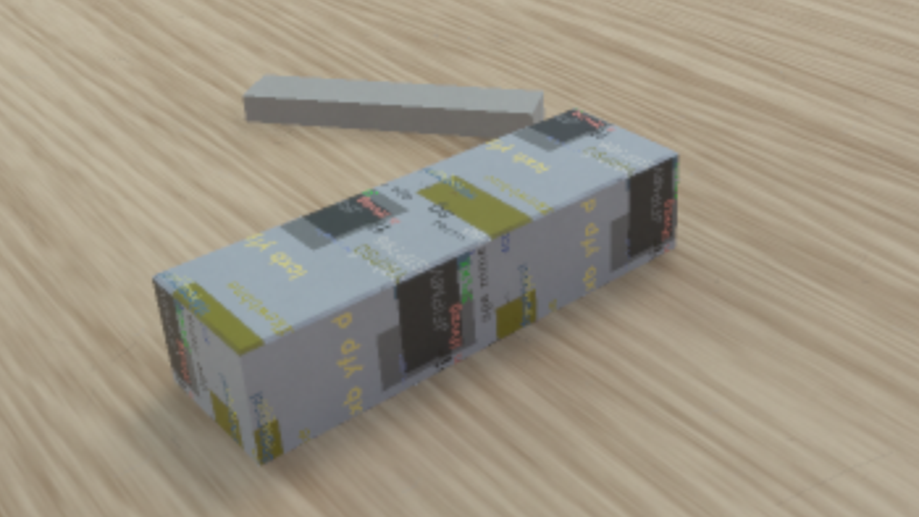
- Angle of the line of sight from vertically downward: 58°
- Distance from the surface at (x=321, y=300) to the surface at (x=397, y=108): 0.14 m
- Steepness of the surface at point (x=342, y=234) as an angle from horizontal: 0°
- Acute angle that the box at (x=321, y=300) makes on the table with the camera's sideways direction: 38°
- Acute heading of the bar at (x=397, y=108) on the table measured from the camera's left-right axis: 15°
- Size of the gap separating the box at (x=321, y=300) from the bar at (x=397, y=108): 0.04 m
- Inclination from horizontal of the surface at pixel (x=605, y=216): 90°
